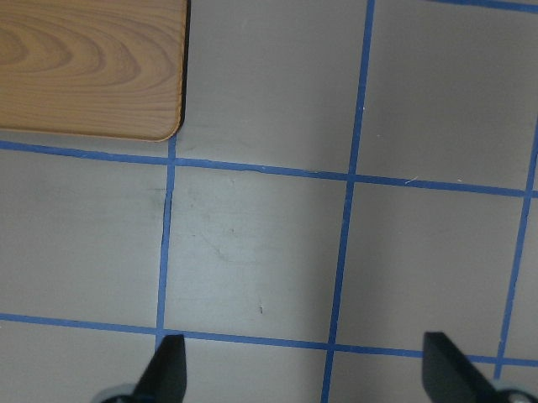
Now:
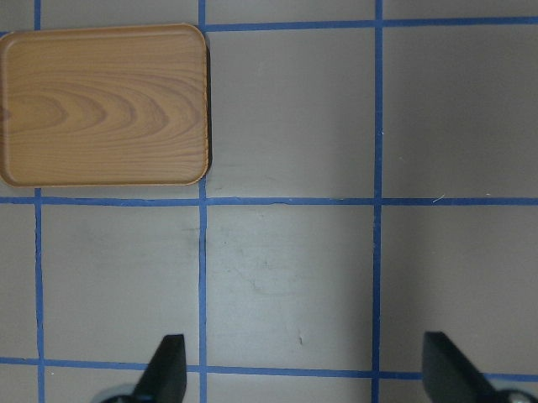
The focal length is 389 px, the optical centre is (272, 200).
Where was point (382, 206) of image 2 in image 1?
[355, 183]
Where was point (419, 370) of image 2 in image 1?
[374, 346]
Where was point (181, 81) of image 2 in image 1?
[158, 28]
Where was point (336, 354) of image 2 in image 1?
[295, 325]
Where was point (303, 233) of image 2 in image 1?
[273, 203]
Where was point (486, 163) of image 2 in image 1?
[461, 149]
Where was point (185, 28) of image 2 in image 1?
out of view
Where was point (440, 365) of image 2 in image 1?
on the gripper
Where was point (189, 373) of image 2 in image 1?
[146, 335]
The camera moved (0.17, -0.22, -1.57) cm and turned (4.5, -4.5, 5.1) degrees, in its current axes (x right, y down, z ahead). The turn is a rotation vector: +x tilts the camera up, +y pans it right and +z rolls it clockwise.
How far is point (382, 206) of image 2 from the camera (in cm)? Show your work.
Match in image 1: (355, 183)
Lens distortion: small
Corrected for the turn = (355, 183) rotated by (-4.5, 4.5, -5.1) degrees = (387, 205)
Shift in x = 387 - 382 = 5 px, too small to triangulate
Depth by eye ≈ 52.7 cm
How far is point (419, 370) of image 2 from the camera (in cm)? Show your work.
Match in image 1: (374, 346)
Lens distortion: small
Corrected for the turn = (374, 346) rotated by (-4.5, 4.5, -5.1) degrees = (426, 375)
Shift in x = 426 - 419 = 7 px, too small to triangulate
Depth by eye ≈ 53.0 cm
